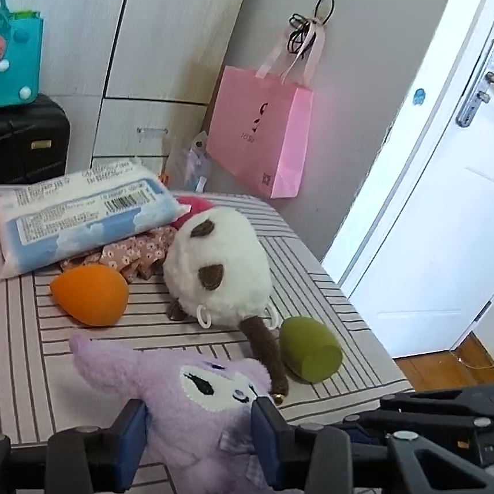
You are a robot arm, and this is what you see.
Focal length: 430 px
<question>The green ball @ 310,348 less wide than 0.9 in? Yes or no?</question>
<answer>No</answer>
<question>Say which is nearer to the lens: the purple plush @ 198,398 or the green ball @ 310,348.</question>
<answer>The purple plush</answer>
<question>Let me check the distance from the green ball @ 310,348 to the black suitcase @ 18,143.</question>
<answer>About 31.6 in</answer>
